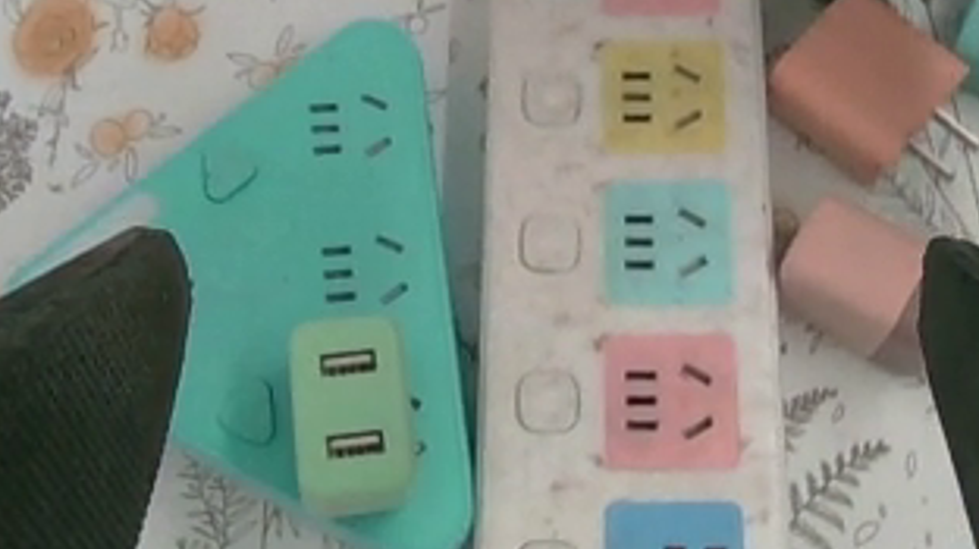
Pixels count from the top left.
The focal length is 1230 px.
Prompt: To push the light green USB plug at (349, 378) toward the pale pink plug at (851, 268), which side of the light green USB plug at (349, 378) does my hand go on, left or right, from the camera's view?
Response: Left

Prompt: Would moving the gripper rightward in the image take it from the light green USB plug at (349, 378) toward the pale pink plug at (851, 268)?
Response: Yes

